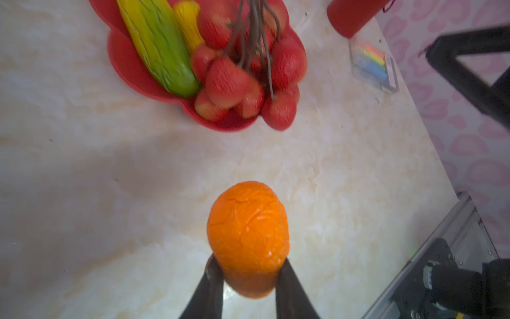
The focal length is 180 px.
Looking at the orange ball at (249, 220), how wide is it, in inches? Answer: 1.4
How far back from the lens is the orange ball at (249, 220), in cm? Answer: 7.4
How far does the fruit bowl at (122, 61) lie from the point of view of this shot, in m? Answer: 0.165
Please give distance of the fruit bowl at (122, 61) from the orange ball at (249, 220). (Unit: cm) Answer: 18.4
